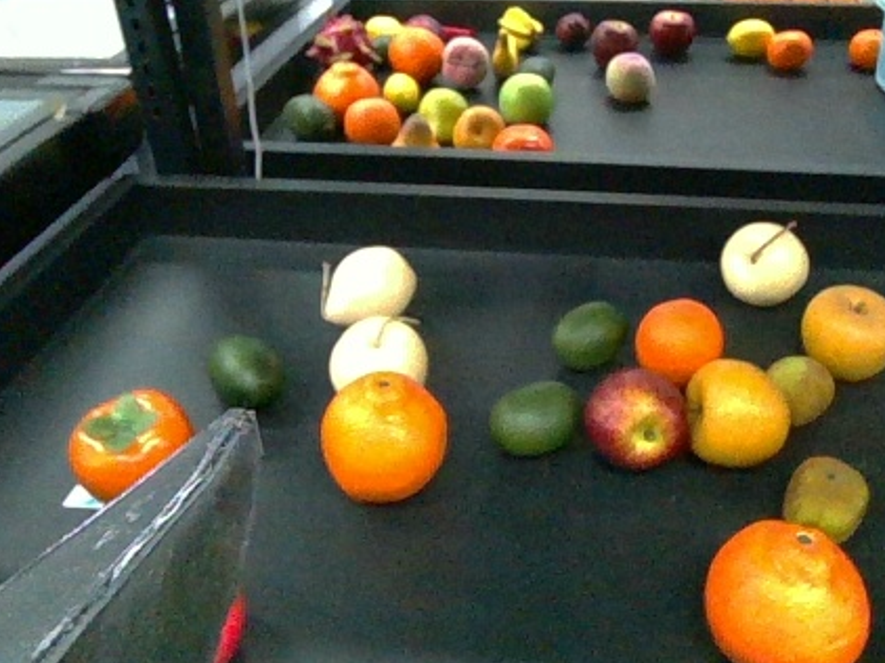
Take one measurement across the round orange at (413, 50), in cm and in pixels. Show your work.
True size ≈ 9.4 cm
Edge pixels: (391, 40), (440, 63)
Apparent size = √((440 − 391)² + (63 − 40)²) = 54 px
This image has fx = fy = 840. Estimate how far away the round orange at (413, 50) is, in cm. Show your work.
Distance from the camera = focal length × true size ÷ apparent size = 840 × 9.4 ÷ 54 = 146.2 cm
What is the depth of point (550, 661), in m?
0.524
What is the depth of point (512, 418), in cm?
66.1
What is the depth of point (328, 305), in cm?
81.2
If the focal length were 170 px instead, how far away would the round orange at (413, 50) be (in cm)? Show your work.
Distance from the camera = focal length × true size ÷ apparent size = 170 × 9.4 ÷ 54 = 29.6 cm
